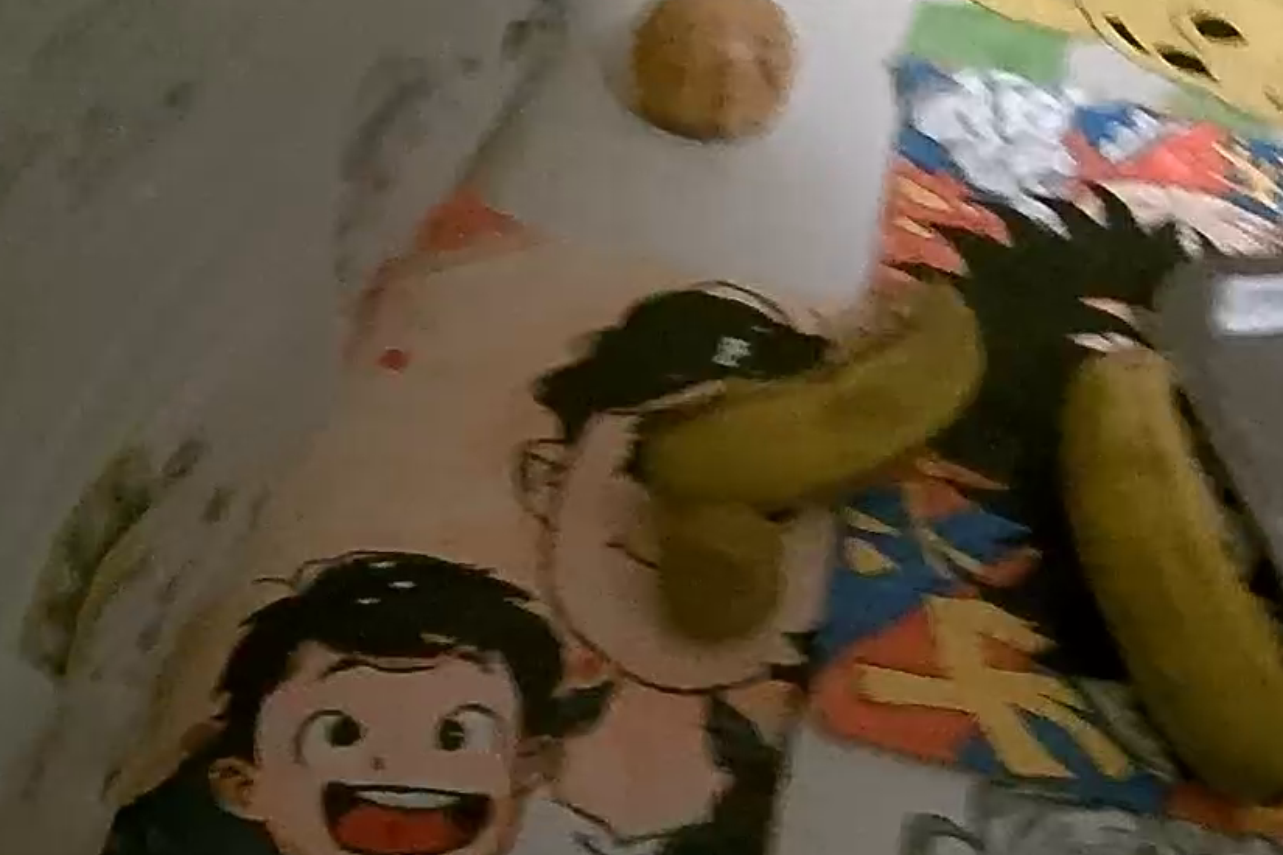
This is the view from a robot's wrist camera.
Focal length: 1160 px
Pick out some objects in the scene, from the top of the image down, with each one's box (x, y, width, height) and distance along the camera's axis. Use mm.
yellow banana: [638, 280, 346, 230]; 262 mm
small brown fruit: [653, 499, 132, 145]; 246 mm

